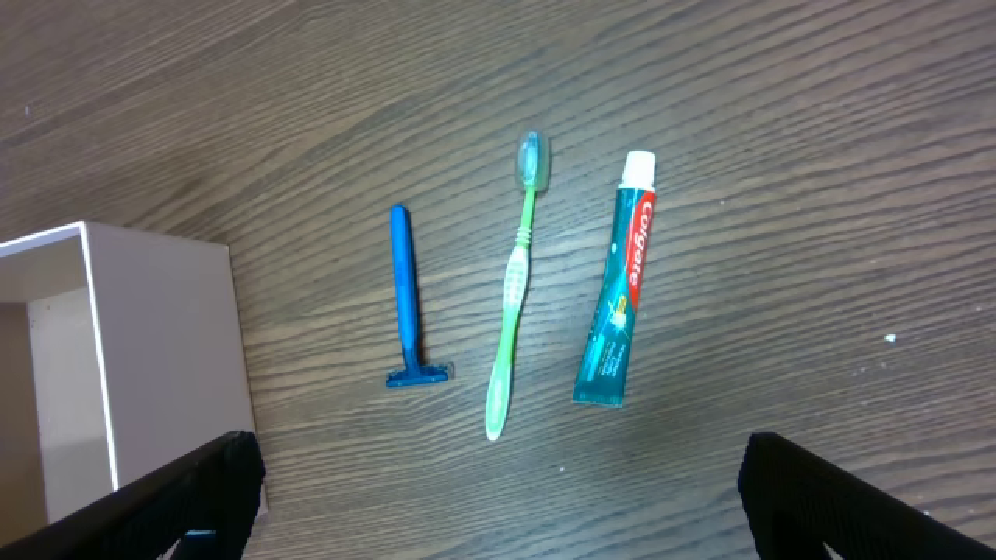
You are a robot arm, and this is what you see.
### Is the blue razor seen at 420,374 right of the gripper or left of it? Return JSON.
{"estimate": "left"}

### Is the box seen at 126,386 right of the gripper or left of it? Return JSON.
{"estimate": "left"}

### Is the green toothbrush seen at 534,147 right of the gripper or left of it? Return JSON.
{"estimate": "right"}

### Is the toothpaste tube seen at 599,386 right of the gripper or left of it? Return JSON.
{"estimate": "right"}

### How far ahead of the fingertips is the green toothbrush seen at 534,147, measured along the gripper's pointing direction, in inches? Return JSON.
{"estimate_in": 9.2}

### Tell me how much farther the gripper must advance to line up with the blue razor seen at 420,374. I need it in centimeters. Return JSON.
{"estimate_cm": 18.8}

